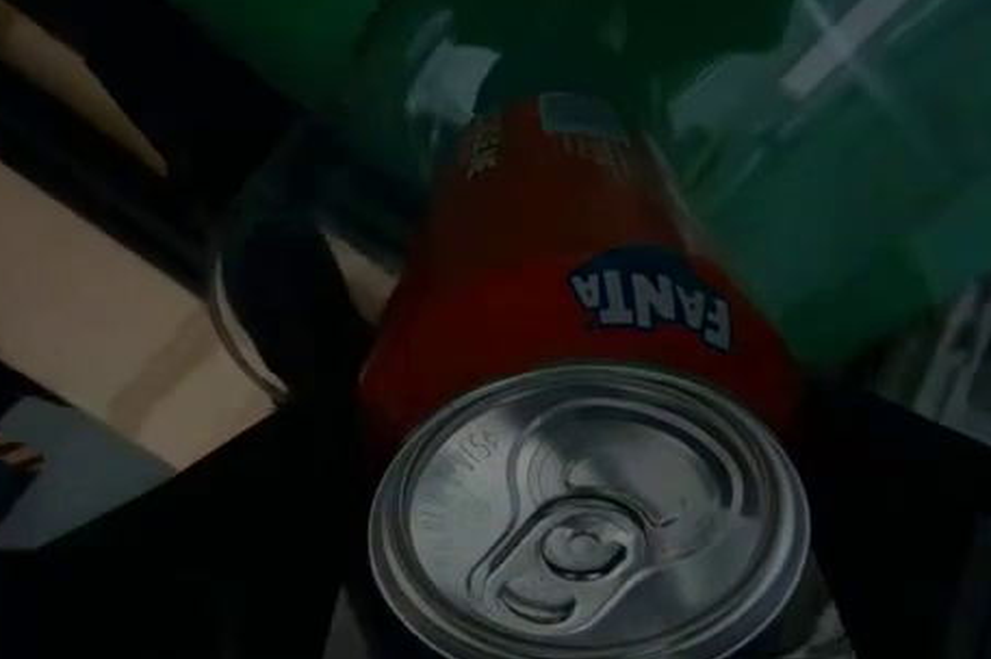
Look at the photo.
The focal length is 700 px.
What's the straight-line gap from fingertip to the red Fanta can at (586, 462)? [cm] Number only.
2.7

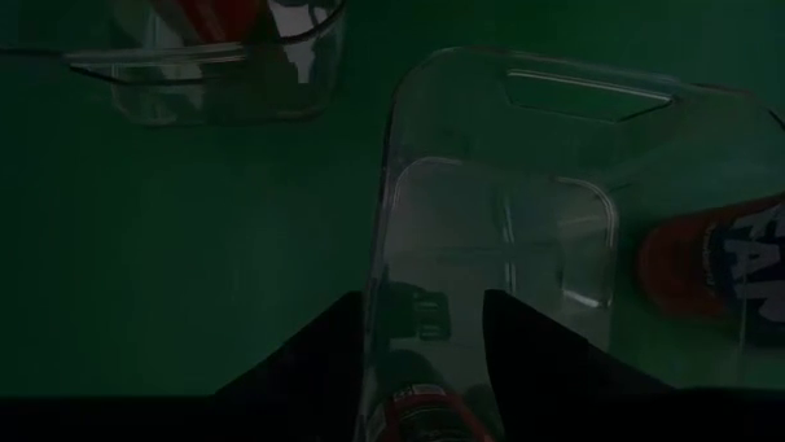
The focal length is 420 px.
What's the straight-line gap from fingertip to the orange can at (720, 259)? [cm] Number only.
19.2

